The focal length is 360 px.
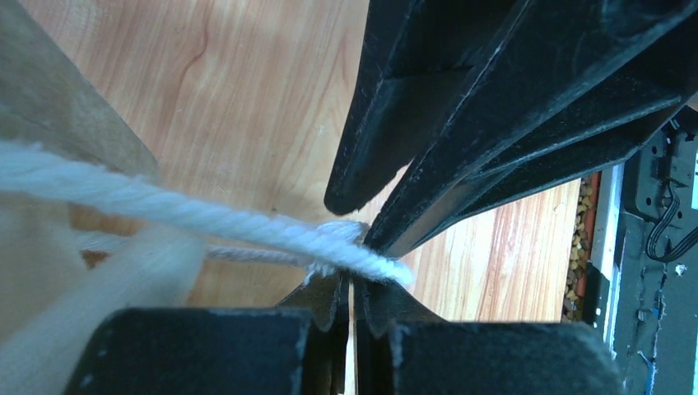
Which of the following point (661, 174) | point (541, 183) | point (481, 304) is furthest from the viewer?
point (661, 174)

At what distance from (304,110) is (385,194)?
59 millimetres

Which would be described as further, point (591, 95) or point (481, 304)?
point (481, 304)

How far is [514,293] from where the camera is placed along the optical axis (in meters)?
0.22

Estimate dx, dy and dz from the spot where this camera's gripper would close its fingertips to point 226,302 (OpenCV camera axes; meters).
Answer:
(-0.055, 0.027, 0.006)

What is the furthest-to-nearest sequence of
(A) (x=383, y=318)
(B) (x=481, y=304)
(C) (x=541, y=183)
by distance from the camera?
(B) (x=481, y=304)
(C) (x=541, y=183)
(A) (x=383, y=318)

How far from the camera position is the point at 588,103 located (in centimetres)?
7.8

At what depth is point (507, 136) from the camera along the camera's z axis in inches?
2.47

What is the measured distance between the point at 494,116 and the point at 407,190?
0.03 meters

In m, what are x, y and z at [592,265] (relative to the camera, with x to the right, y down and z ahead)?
(0.173, 0.047, 0.257)

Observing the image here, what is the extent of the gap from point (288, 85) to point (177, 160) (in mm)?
62

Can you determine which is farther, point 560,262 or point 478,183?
point 560,262

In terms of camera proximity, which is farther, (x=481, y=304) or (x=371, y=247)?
(x=481, y=304)

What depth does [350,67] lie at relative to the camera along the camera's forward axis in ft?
0.60

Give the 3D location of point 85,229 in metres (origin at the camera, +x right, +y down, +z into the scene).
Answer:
(-0.105, 0.011, 0.137)

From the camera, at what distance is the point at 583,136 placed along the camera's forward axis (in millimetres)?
78

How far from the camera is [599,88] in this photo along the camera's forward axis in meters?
0.08

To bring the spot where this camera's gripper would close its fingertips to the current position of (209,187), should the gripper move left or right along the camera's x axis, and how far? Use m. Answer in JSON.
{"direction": "left", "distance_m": 0.062}

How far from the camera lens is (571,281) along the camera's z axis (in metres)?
0.26

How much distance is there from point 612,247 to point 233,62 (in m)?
0.28

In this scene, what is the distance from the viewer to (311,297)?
83 mm

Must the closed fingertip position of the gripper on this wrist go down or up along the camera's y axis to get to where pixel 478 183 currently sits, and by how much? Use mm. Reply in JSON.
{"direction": "up", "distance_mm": 22}

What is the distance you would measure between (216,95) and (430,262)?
13.6 cm

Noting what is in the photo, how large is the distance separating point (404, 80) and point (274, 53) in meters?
0.11

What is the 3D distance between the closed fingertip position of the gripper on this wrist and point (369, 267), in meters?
0.06

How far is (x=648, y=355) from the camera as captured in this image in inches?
10.27

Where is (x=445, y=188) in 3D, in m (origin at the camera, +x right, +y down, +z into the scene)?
(0.019, -0.003, 0.075)
